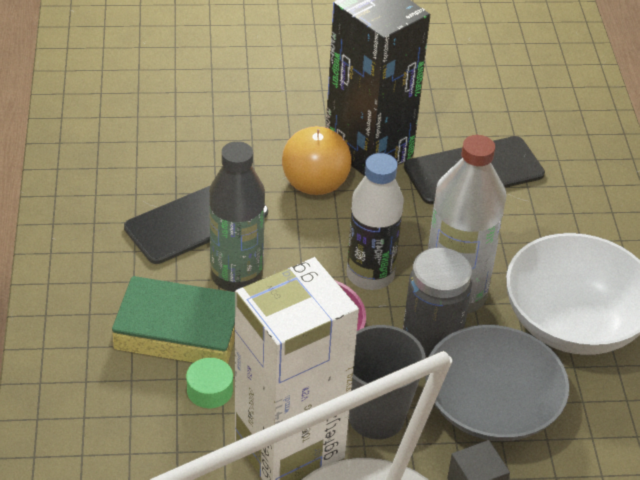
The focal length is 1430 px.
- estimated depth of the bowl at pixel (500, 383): 4.5 feet.
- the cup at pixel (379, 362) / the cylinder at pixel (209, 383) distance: 0.5 feet.
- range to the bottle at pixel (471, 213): 4.4 feet.
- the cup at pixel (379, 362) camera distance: 4.4 feet.
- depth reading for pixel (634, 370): 4.6 feet.
